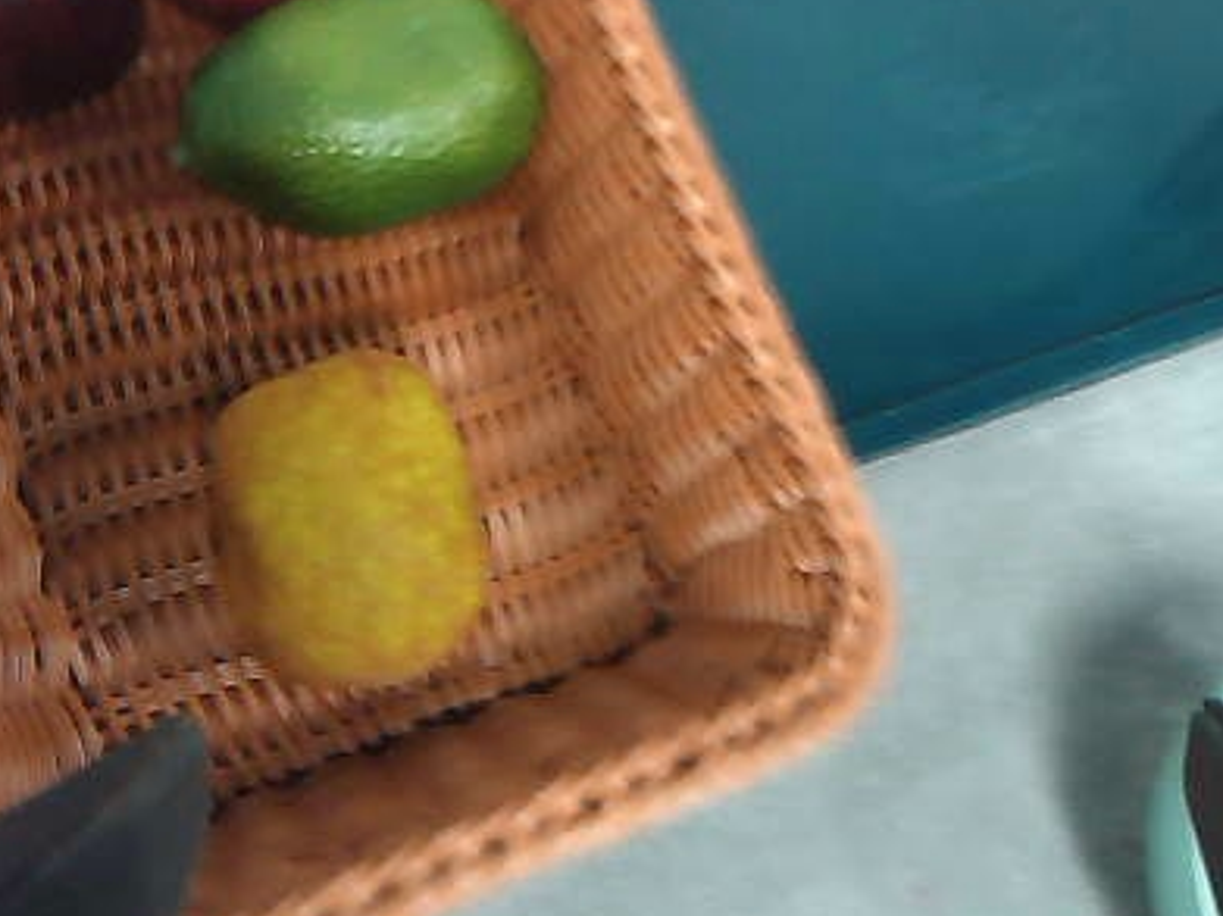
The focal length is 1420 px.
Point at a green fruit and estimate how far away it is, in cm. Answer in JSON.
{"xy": [370, 101], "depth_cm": 31.6}
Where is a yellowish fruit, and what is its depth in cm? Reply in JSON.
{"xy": [351, 517], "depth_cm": 28.6}
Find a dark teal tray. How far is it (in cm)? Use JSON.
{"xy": [1027, 129], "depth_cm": 43.5}
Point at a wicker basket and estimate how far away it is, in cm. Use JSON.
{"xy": [711, 470], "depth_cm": 33.0}
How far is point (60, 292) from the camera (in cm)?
33.2
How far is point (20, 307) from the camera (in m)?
0.328
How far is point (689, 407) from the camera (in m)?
0.332
